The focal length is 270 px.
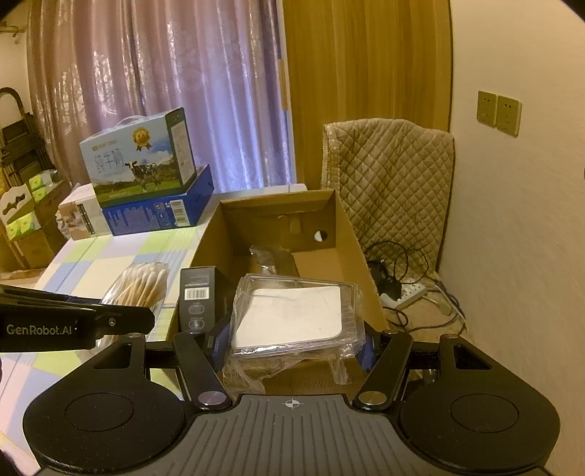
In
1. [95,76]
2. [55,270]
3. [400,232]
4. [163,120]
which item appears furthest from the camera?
[95,76]

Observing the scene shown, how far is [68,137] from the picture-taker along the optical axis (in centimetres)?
134.0

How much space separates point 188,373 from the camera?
67 mm

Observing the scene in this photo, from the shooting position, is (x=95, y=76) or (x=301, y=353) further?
(x=95, y=76)

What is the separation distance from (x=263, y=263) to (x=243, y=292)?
291 mm

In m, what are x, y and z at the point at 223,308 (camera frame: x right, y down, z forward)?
(-0.075, 0.060, 0.294)

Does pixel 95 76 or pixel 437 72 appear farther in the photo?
pixel 95 76

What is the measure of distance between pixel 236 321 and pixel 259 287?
2.6cm

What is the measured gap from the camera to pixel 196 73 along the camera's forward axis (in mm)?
1268

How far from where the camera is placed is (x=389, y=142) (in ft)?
2.29

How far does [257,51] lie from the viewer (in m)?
1.17

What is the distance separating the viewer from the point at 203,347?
94mm

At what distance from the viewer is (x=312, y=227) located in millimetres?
515

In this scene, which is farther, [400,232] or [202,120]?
[202,120]

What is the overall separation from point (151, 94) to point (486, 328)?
191.9cm

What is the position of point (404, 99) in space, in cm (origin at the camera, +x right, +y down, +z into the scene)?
(33.5, -45.2, 66.5)

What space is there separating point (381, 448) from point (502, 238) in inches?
29.03

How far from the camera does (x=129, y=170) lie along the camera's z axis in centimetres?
57.4

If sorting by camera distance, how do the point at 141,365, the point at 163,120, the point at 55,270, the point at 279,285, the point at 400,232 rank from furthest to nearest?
the point at 400,232, the point at 55,270, the point at 163,120, the point at 279,285, the point at 141,365

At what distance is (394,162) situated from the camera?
0.72 meters

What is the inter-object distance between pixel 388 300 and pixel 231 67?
1397mm

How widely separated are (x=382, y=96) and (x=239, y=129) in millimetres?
1007

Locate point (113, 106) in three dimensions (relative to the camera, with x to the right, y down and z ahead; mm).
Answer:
(-1120, -930, 1288)
